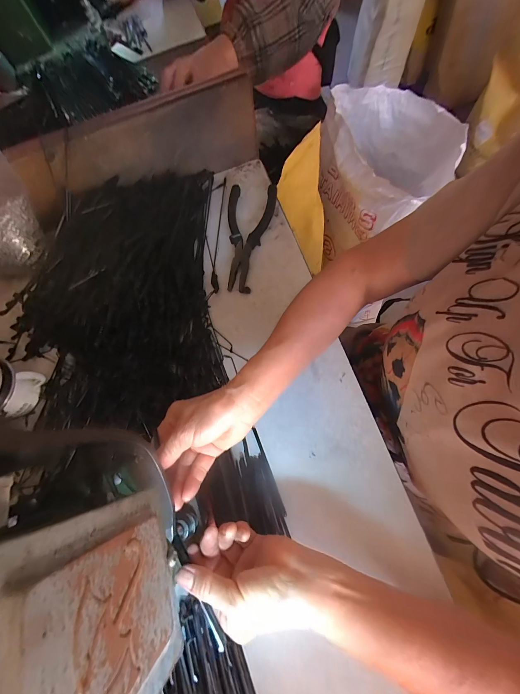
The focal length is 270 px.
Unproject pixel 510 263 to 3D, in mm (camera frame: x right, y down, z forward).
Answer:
(163, -54, 175)

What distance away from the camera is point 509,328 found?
175mm

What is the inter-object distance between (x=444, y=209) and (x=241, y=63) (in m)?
0.505

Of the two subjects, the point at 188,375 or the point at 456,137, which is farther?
the point at 456,137

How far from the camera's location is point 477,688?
0.185 m

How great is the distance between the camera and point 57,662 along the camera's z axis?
0.088 metres

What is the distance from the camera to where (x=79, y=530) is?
0.385ft

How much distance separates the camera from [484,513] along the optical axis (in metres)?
0.202

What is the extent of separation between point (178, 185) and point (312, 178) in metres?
0.289

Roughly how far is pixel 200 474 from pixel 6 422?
30.0 cm

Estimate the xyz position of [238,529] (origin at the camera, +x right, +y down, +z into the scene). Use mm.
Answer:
(-19, 165, 243)

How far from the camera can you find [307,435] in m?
0.321

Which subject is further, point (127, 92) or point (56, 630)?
point (127, 92)

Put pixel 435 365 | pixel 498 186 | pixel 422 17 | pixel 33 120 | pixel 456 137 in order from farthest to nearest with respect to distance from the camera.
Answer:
pixel 422 17 → pixel 456 137 → pixel 33 120 → pixel 435 365 → pixel 498 186

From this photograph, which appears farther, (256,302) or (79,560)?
(256,302)

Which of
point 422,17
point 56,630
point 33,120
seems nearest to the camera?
point 56,630

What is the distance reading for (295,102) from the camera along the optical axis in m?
0.689

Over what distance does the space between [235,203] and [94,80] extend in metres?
0.393

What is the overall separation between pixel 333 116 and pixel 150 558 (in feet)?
2.821

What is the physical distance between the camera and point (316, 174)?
0.560 meters

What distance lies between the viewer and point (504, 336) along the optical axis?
17.8 centimetres

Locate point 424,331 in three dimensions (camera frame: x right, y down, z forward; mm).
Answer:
(140, -13, 229)

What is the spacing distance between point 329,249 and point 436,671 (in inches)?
33.08
